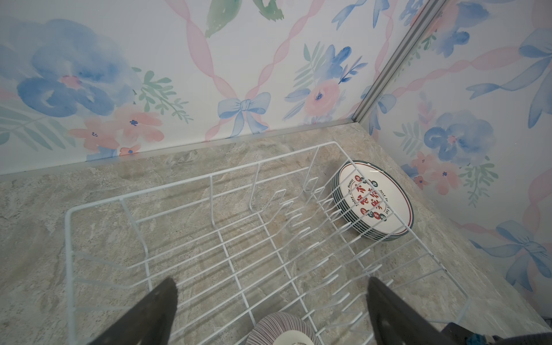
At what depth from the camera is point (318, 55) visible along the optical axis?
486mm

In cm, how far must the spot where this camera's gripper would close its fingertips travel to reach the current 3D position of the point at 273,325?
20.4

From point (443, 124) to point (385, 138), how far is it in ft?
0.575

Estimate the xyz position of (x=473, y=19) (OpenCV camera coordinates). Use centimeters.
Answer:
(50.6, -37.0, 48.6)

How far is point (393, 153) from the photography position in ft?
2.348

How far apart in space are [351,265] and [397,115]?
54.2 cm

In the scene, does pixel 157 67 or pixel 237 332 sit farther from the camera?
pixel 157 67

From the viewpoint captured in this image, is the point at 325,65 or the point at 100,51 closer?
the point at 100,51

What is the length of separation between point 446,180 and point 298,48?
0.581 m

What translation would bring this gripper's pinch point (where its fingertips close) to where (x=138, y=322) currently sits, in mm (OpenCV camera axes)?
(-46, -3, -26)

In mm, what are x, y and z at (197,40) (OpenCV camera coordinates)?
(-128, -221, 334)

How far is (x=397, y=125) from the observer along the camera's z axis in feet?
2.243

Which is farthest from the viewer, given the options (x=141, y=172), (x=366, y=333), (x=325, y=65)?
(x=325, y=65)

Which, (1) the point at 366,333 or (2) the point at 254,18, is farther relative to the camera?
(2) the point at 254,18

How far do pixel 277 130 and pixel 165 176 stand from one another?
0.334 metres

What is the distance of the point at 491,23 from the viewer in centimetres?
46.3

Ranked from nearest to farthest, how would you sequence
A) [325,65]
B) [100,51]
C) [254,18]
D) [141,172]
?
[100,51], [254,18], [141,172], [325,65]

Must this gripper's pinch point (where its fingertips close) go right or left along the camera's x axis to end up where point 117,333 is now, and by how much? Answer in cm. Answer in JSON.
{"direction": "left", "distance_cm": 4.9}

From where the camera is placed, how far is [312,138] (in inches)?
23.87

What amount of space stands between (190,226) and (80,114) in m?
0.254

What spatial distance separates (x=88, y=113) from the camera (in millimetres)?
330

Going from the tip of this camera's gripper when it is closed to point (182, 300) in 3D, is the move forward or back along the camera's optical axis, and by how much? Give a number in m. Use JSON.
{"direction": "forward", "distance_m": 0.194}

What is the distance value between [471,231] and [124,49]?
92.7cm

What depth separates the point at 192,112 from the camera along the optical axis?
0.427 m

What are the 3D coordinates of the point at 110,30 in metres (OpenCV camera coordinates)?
(-0.227, -0.195, 0.273)

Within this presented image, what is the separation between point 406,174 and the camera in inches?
25.17

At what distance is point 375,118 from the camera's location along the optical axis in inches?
29.28
